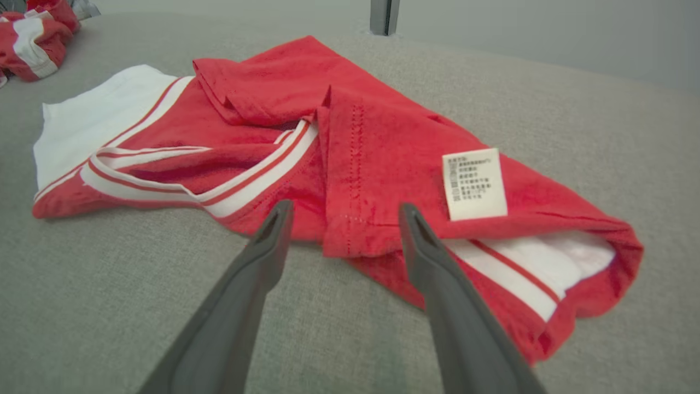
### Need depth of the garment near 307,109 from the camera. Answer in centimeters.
~19.5 centimeters.

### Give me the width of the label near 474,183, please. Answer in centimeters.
~2.6 centimeters.

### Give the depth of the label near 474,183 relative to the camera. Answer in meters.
~0.123 meters.

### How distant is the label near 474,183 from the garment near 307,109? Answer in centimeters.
~12.7 centimeters.

